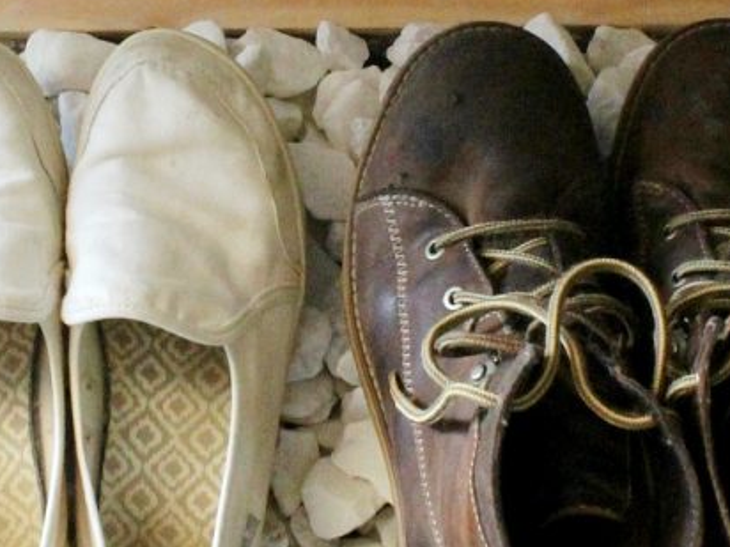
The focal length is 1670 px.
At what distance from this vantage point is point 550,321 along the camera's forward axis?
82 centimetres

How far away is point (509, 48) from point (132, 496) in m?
0.35

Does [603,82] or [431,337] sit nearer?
[431,337]

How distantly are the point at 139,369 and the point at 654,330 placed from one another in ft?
1.03

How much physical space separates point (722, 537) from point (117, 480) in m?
0.36

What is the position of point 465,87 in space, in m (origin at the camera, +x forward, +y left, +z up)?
(1.01, -0.06, 0.11)

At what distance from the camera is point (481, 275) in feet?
3.07

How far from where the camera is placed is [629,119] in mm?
1039

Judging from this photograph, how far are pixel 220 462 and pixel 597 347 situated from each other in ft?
0.83

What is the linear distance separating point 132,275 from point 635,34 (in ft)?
1.21

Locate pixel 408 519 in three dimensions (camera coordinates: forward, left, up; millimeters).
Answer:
(923, -25, -137)

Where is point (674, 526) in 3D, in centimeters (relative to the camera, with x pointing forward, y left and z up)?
(79, -15, -12)

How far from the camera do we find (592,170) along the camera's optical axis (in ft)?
3.30

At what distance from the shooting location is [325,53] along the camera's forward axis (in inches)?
42.4

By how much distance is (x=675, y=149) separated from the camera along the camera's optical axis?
3.28ft

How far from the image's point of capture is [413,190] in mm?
987

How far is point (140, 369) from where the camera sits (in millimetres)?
994

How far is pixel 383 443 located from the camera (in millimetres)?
979

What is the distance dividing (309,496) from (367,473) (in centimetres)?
4
